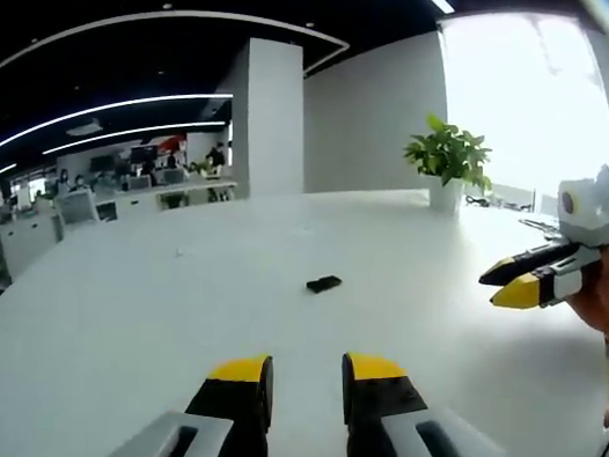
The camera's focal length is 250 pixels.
Looking through the camera, pixel (296,374) is about 16 cm away.
Pixel (215,108) sits 481 cm from the camera.
From where the picture was taken, pixel (213,86) is about 365 cm away.
Pixel (296,374) and pixel (336,113) sit about 314 cm from each other.
With pixel (361,338) set to zero depth, pixel (336,113) sits at 265 cm.
In the comparison between pixel (367,339) and pixel (412,312), the closer to the camera is pixel (367,339).
